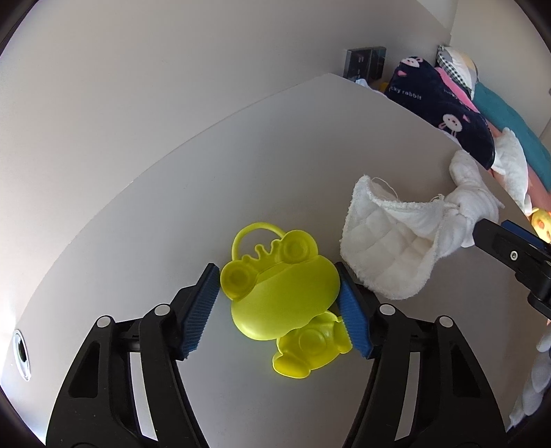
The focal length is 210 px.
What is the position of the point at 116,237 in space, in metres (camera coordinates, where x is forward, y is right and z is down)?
(0.134, -0.124, 0.011)

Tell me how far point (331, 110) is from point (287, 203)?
0.135 metres

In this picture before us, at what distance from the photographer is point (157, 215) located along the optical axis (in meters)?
0.143

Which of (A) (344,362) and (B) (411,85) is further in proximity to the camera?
(B) (411,85)

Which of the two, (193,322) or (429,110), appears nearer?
(193,322)

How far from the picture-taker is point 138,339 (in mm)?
61

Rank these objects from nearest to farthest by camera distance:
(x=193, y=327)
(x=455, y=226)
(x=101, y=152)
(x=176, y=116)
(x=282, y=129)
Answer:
(x=193, y=327) → (x=455, y=226) → (x=101, y=152) → (x=176, y=116) → (x=282, y=129)

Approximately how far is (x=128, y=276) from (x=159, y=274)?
2.7 centimetres

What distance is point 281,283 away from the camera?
0.091 meters

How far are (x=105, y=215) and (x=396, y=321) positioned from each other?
214 millimetres

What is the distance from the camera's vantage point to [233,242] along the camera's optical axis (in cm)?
12.9

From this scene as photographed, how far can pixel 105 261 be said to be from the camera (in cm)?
12.4

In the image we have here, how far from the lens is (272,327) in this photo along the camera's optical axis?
8.9 cm

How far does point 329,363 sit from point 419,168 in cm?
18.4

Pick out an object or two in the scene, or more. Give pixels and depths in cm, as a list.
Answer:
- grey table [275,155]: 17.0 cm
- yellow frog-shaped plastic toy [279,300]: 8.8 cm

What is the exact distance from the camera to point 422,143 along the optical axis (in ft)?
0.612

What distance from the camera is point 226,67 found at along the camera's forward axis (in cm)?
15.6

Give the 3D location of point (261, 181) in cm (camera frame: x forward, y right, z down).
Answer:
(15.6, -1.0, -3.1)
